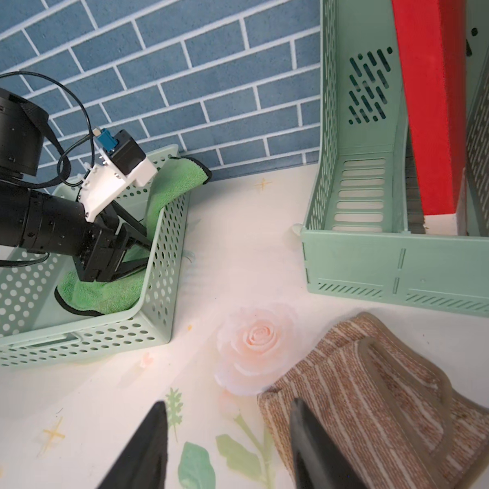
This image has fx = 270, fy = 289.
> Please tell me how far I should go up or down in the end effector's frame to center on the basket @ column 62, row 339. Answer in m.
down: 0.123 m
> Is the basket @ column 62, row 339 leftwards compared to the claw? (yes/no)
yes
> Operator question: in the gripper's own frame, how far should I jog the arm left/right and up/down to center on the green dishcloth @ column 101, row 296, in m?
left: 0.172 m, down: 0.140 m
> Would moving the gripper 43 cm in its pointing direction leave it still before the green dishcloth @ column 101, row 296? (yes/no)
no
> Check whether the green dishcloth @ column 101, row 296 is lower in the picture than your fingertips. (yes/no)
no
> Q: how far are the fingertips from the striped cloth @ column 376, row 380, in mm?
about 174 mm
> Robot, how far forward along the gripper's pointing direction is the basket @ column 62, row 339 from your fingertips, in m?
about 0.161 m
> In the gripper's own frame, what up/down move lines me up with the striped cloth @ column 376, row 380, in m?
down: 0.091 m
